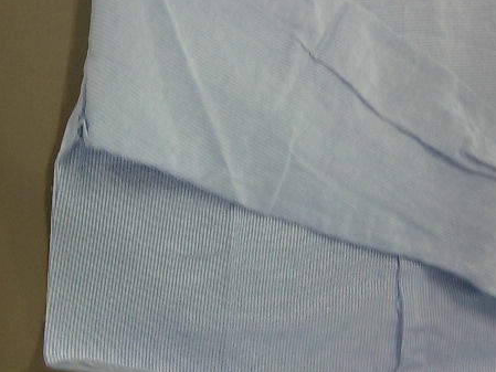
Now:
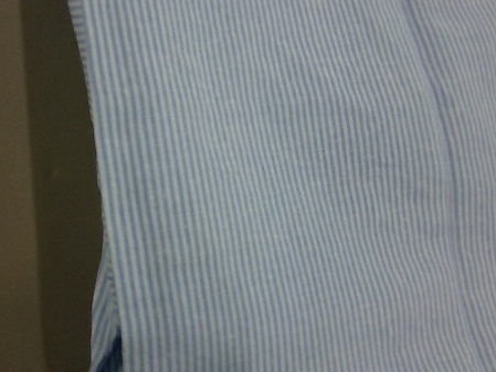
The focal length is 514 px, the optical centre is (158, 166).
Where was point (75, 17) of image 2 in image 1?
[92, 2]
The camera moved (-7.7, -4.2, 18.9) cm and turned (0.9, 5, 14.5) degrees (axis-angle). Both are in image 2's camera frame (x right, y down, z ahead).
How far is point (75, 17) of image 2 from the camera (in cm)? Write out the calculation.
Match in image 1: (92, 2)
Lens distortion: small
With the camera's turn undone = (92, 2) rotated by (-0.9, -5, -14.5) degrees = (8, 36)
Parallax in x = 8 - 75 = -67 px
Pixels from centre = 8 - 158 = -150 px
Depth = (focal length × move right - pixels from centre × move ahead) / parallax = (514 × (-7.7) - (-150) × 18.9) / (-67) = (-3957.8 - (-2835)) / (-67) = -1122.8 / (-67) = 16.8 cm
